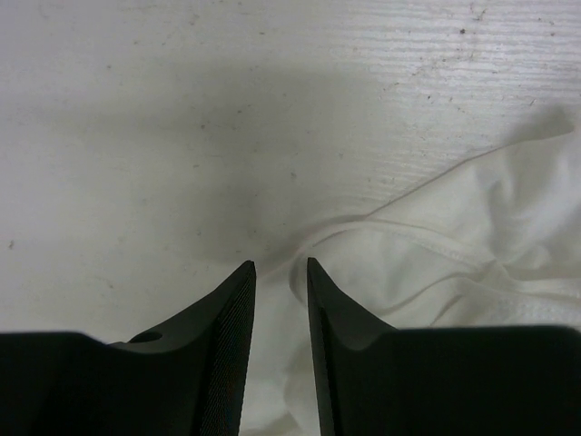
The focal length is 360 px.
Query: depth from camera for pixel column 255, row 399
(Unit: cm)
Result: roughly 18.9 centimetres
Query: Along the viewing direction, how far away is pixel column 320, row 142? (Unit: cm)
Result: roughly 14.0 centimetres
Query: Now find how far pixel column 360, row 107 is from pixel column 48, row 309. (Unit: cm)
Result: roughly 18.8 centimetres
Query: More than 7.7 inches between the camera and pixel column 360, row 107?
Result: no
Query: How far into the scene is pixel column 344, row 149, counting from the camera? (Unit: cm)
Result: roughly 14.0 centimetres
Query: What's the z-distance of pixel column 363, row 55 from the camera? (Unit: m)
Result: roughly 0.128 metres
